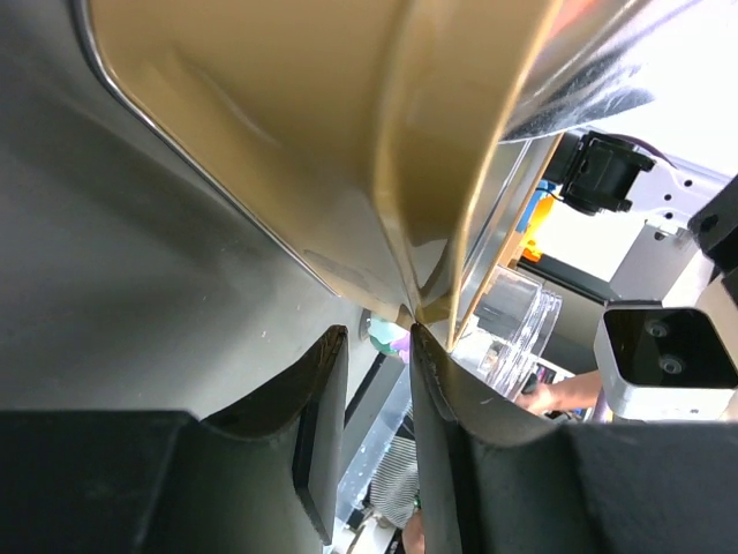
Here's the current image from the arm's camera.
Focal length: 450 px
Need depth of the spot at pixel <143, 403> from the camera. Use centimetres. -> 11.1 centimetres
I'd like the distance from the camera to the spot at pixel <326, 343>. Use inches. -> 4.8 inches
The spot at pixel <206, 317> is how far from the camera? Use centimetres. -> 11.9 centimetres
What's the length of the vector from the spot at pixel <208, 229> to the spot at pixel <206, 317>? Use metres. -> 0.028 metres
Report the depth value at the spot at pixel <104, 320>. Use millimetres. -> 87 millimetres
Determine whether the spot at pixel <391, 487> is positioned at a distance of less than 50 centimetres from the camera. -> No
